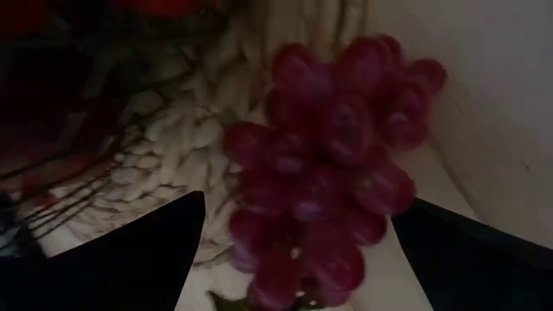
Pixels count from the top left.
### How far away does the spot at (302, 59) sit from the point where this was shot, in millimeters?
about 89 millimeters

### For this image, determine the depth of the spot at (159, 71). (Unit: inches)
about 6.5 inches

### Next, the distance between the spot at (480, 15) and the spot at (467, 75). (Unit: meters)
about 0.022 meters

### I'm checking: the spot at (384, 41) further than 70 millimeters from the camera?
yes

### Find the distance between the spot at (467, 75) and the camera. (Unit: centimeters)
about 10.8 centimeters

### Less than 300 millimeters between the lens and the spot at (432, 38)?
yes

